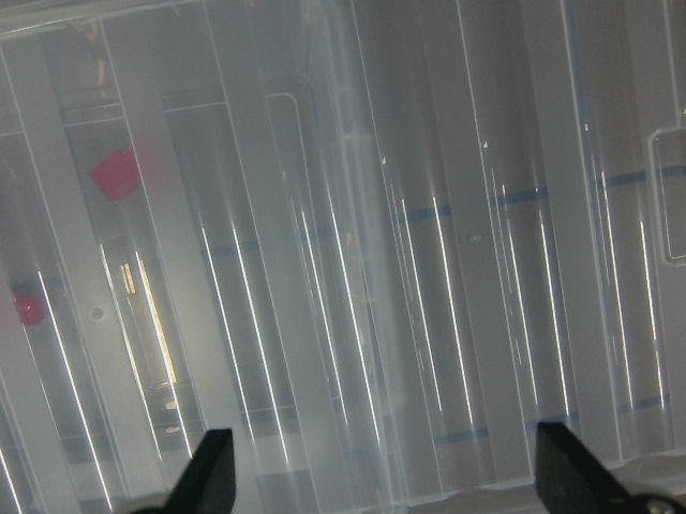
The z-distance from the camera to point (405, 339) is 33.3 centimeters.
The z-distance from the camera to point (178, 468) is 35.2 centimeters.
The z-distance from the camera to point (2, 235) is 32.8 centimeters.
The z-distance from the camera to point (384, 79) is 30.9 centimeters.
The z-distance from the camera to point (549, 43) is 30.0 centimeters.
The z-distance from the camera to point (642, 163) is 31.0 centimeters.
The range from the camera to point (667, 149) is 30.9 centimeters.
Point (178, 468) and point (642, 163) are 37.0 centimeters apart.
